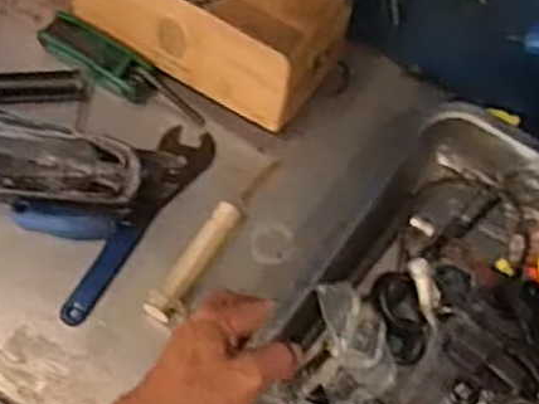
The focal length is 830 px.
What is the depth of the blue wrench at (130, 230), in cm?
67.3
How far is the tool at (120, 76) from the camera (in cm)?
70.8
